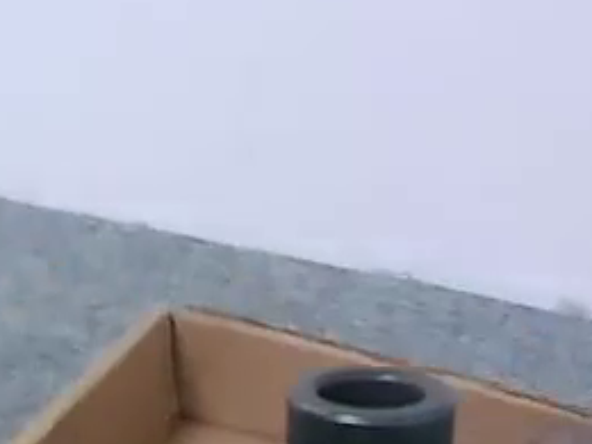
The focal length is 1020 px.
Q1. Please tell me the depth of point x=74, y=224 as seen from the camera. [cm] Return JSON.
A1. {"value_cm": 46.4}

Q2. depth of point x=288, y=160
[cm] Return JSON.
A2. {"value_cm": 43.6}

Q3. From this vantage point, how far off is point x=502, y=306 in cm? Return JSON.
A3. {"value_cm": 41.7}

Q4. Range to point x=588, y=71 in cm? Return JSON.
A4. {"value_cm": 38.2}

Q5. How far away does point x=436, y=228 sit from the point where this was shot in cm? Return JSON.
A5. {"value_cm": 42.9}

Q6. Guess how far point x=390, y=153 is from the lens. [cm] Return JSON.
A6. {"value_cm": 42.0}

